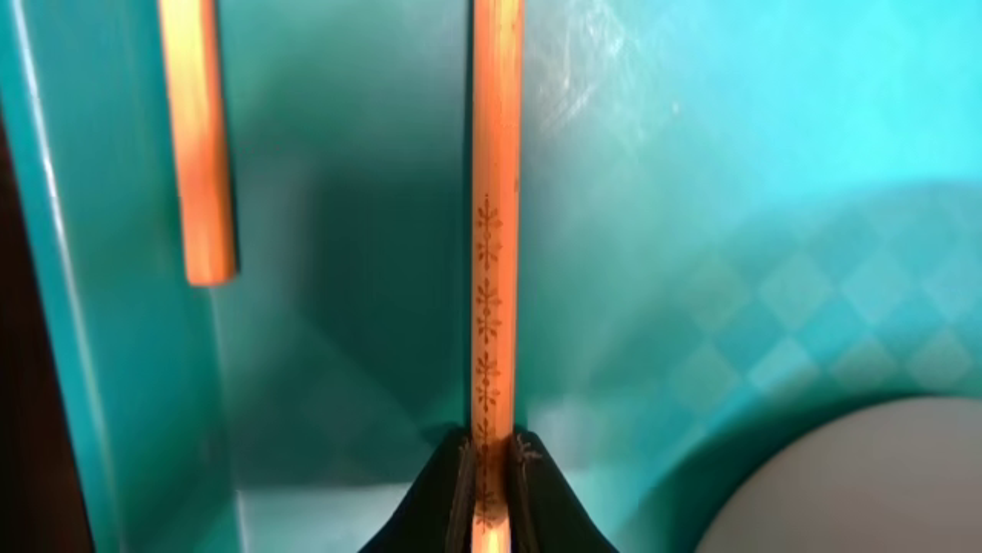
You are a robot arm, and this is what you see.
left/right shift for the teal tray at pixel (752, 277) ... Right: 2.0in.
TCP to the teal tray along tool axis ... 0.6in.
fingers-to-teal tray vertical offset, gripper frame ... Up: 1.2in.
